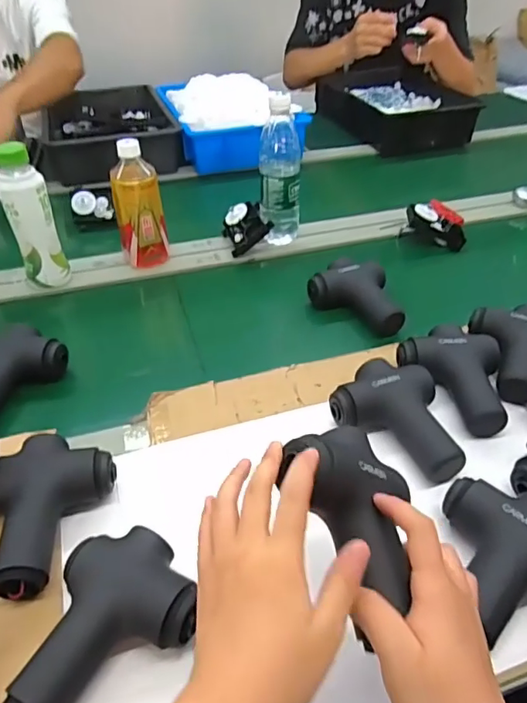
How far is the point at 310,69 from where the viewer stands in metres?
1.387

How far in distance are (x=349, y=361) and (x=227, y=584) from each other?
1.308ft

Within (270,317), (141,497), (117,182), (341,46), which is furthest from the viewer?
(341,46)

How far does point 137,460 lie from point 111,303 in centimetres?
39.5

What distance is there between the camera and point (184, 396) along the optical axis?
0.595 meters

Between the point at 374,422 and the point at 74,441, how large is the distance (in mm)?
310

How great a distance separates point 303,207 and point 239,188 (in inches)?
16.53

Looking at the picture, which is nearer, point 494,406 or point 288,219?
point 494,406

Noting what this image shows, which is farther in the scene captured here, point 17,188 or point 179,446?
point 17,188

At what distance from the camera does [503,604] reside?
0.384 meters

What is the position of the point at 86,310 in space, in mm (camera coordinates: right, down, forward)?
(-287, -66, 830)

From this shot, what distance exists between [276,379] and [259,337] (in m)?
0.371

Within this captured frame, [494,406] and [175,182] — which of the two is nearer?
[494,406]

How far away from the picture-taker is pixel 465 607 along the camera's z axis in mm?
294

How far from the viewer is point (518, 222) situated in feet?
3.334

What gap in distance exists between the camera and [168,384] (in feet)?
3.082

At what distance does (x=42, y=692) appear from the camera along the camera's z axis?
1.084ft

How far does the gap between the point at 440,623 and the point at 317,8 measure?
60.80 inches

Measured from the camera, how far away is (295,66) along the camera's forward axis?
4.591 feet

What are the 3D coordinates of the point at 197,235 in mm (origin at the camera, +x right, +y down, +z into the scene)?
(-155, -272, 1201)

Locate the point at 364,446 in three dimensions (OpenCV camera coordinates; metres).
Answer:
(0.075, 0.071, 0.383)

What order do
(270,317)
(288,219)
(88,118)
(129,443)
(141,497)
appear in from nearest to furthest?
(141,497), (129,443), (288,219), (270,317), (88,118)

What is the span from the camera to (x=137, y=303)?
87.5 cm
